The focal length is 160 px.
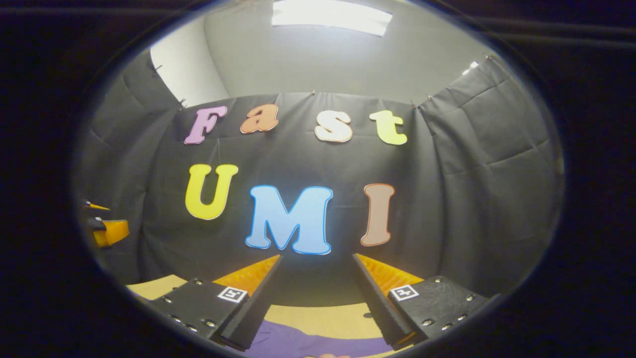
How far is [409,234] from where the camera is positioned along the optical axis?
67.4cm

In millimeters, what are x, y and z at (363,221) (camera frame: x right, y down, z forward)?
(212, 202, 711)

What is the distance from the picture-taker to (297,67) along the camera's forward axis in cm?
177.1

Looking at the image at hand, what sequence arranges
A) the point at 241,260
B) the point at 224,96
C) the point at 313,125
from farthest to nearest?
the point at 224,96
the point at 313,125
the point at 241,260

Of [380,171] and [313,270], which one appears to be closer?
[313,270]

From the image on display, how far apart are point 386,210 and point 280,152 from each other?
63.4 cm

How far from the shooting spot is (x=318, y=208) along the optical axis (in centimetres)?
70.2

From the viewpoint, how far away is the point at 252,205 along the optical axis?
0.676 meters

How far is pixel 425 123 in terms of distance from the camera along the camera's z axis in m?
1.015

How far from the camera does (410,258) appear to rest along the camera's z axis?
2.043 feet

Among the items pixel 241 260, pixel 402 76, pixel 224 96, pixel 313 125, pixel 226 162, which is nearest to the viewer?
pixel 241 260

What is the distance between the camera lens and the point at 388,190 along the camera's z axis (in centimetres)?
76.7

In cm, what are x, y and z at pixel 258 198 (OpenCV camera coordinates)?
(-27.5, 7.8, 68.8)

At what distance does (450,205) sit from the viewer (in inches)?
24.63

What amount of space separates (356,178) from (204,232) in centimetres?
83.1

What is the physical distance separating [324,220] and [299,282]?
0.354 metres

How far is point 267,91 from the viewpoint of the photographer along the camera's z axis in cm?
223.4

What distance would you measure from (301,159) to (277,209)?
30.8cm

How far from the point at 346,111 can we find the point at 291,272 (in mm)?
1155

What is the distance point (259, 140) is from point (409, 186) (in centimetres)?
87.0

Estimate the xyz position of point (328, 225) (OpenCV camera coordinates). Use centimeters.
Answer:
(4.3, 21.6, 68.5)

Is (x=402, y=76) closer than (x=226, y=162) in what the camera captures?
No

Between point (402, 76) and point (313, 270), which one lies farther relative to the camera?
point (402, 76)
